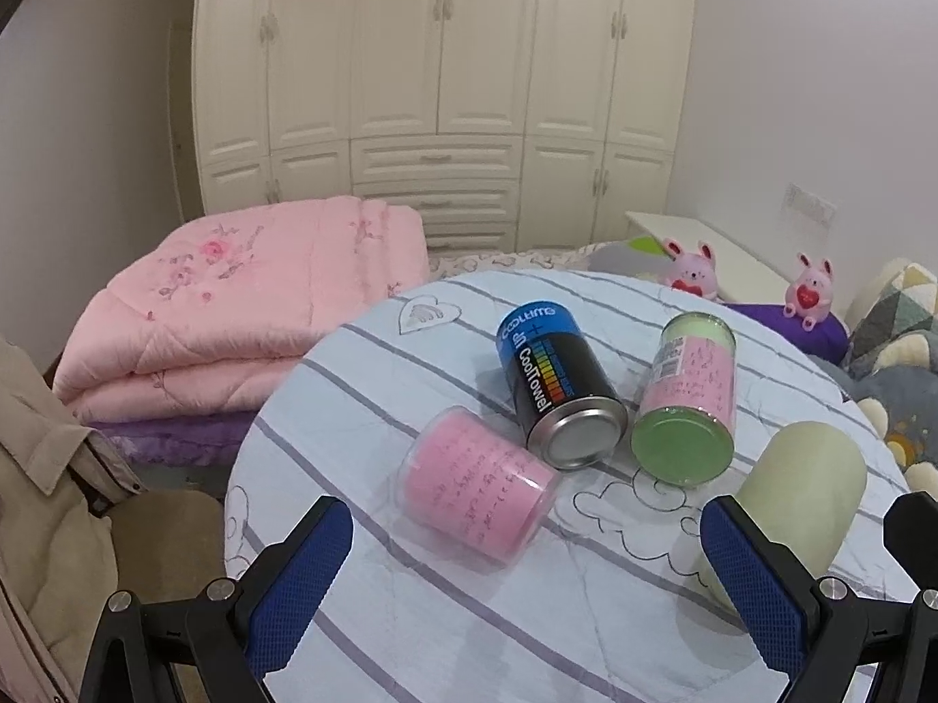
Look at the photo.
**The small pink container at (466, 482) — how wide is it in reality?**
0.070 metres.

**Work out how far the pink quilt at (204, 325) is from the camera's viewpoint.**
0.614 metres.

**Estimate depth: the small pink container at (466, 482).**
0.187 metres.

